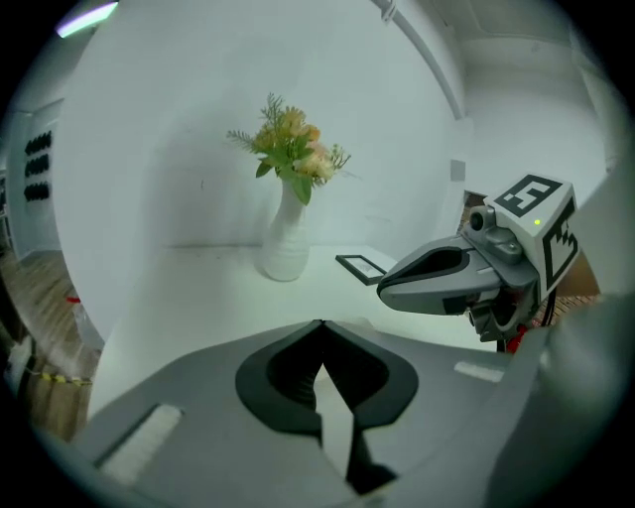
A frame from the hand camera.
In this photo, of the spot at <300, 229> and the spot at <353, 221>, the more distant one is the spot at <353, 221>.
In this photo, of the white ribbed vase located at <285, 249> and the spot at <437, 193>, the more distant one is the spot at <437, 193>.
In this photo, of the spot at <397, 248> and the spot at <223, 274>, the more distant one is the spot at <397, 248>.
